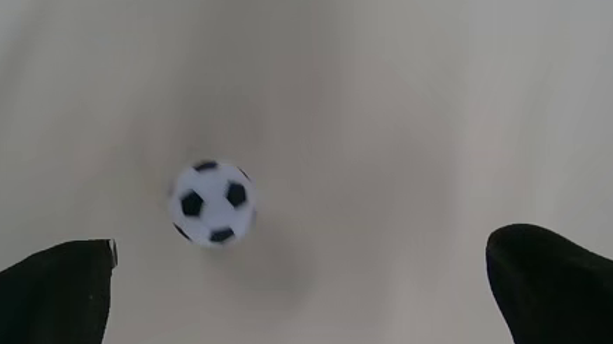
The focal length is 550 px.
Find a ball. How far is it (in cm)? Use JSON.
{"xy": [213, 204], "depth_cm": 13.2}
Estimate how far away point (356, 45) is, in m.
0.165
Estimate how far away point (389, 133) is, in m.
0.157
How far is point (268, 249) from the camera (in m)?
0.142
